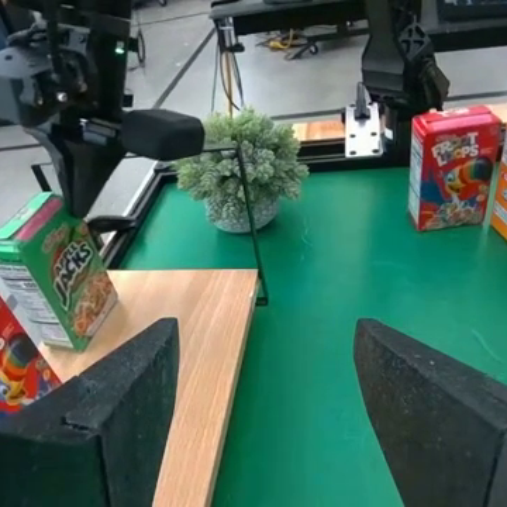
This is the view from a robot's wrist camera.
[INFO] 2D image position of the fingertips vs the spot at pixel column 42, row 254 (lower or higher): lower
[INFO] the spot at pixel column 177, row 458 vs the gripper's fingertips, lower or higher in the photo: lower
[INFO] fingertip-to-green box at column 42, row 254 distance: 29.0 cm
